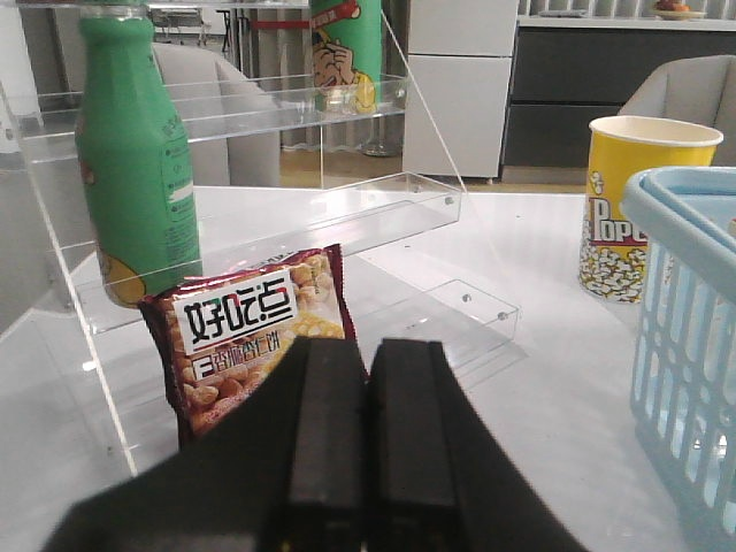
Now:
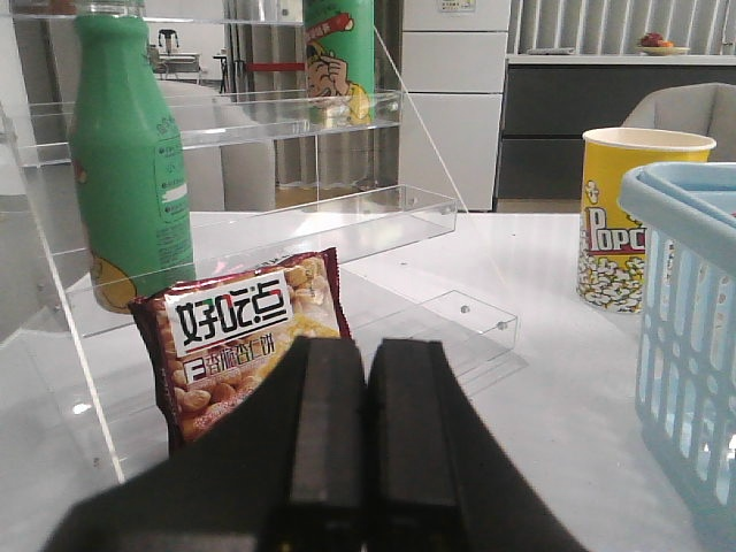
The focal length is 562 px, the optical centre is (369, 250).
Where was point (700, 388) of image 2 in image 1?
[693, 395]
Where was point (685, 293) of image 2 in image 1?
[683, 303]
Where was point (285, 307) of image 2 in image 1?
[290, 305]
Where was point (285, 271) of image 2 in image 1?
[290, 270]
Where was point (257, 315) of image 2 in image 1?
[262, 313]
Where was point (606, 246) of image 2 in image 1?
[609, 237]
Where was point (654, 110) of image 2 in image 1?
[666, 83]
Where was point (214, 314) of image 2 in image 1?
[221, 313]
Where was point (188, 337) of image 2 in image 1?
[196, 336]
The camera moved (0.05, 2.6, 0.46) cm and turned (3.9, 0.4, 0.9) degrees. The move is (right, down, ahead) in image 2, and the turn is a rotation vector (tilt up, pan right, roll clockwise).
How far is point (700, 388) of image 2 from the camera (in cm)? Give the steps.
Match in image 1: (693, 395)
Lens distortion: small
Corrected for the turn = (693, 395) rotated by (-3.9, -0.4, -0.9) degrees = (697, 431)
Parallax in y = 431 - 388 = 43 px
Pixels from centre = 431 - 250 = 181 px
Depth = (focal length * move down - pixels from centre * move ahead) / parallax = (562 * 2.6 - 181 * 0.46) / 43 = (1461.2 - 83.26) / 43 = 1377.94 / 43 = 32.0 cm
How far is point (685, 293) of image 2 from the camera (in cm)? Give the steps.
Match in image 1: (683, 303)
Lens distortion: small
Corrected for the turn = (683, 303) rotated by (-3.9, -0.4, -0.9) degrees = (682, 337)
Parallax in y = 337 - 293 = 44 px
Pixels from centre = 337 - 250 = 87 px
Depth = (focal length * move down - pixels from centre * move ahead) / parallax = (562 * 2.6 - 87 * 0.46) / 44 = (1461.2 - 40.02) / 44 = 1421.18 / 44 = 32.3 cm
